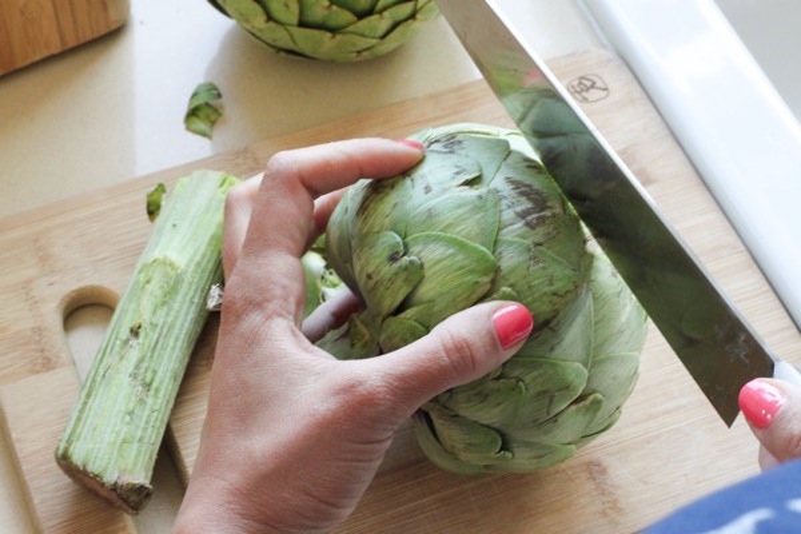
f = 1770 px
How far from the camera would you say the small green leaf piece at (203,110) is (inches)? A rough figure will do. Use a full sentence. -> The small green leaf piece at (203,110) lies at roughly 30 inches from the camera.
